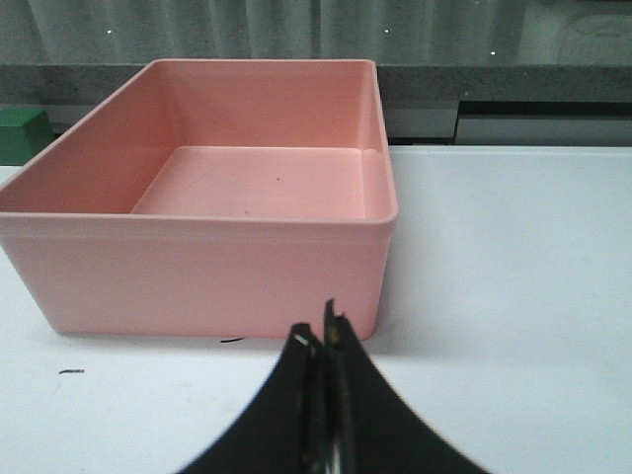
Q: Let me know whether pixel (x=122, y=336) is farther from the camera than 800 millimetres.
(A) No
(B) Yes
A: A
Q: Could you figure out which of pixel (x=124, y=150) and pixel (x=74, y=323) is farther away?
(A) pixel (x=124, y=150)
(B) pixel (x=74, y=323)
A: A
Q: Of the two, pixel (x=135, y=200) and pixel (x=387, y=388), which one is farther back?
(A) pixel (x=387, y=388)
(B) pixel (x=135, y=200)
A: B
